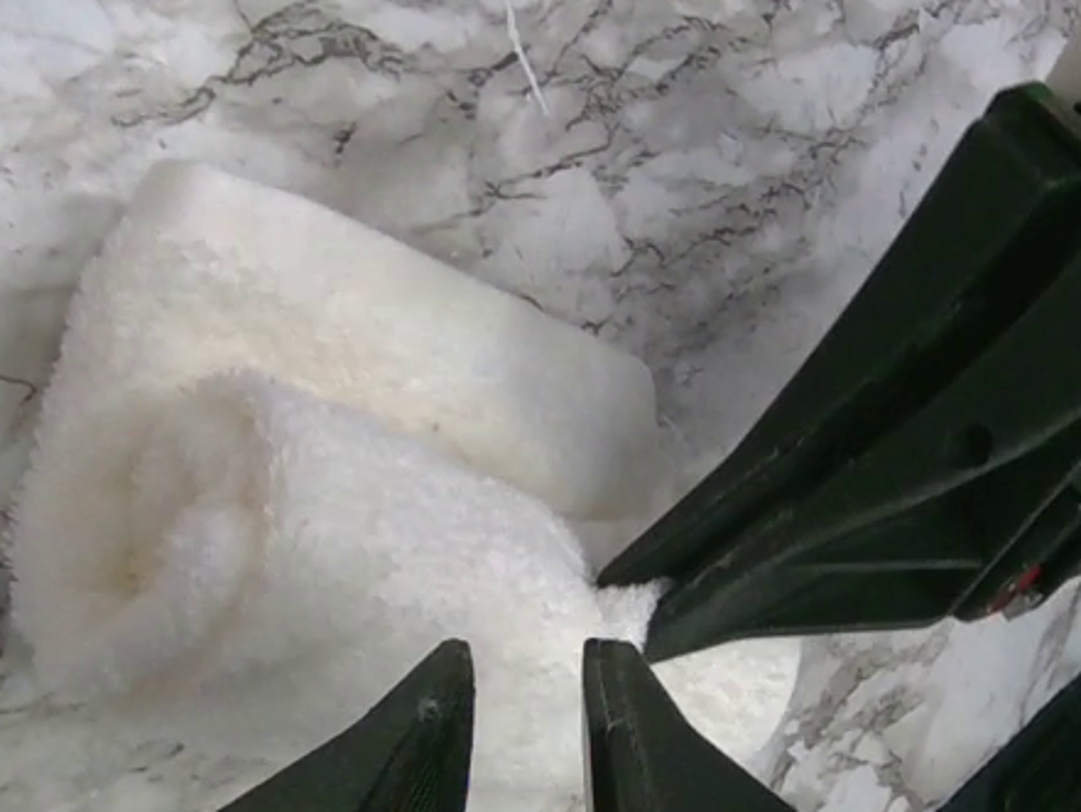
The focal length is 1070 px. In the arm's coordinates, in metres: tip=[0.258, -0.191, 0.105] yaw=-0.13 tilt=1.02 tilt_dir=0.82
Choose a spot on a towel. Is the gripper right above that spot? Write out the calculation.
Towel: at (341, 440)
Spot straight below the gripper: (375, 621)
Offset right in the picture: about -0.002 m
Offset up in the picture: about 0.029 m
Picture right, in the arm's axes = (cos(yaw), sin(yaw)) = (cos(-0.13), sin(-0.13)) = (0.992, -0.130)
Picture up, in the arm's axes = (-sin(yaw), cos(yaw)) = (0.130, 0.992)
Move = offset right * picture right + offset up * picture up = -0.002 * (0.992, -0.130) + 0.029 * (0.130, 0.992) = (0.002, 0.029) m
New position = tip + move = (0.258, -0.191) + (0.002, 0.029) = (0.260, -0.162) m
Length of the move = sqrt(0.002^2 + 0.029^2) = 0.029 m
Lined up (within 0.02 m)? 0.029 >= 0.02, so no
